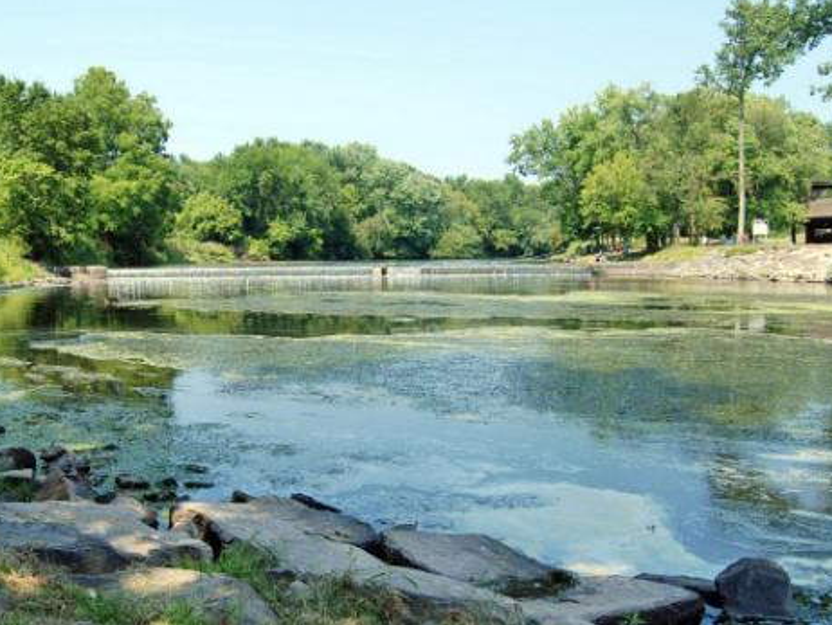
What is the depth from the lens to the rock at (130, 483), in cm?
905.1
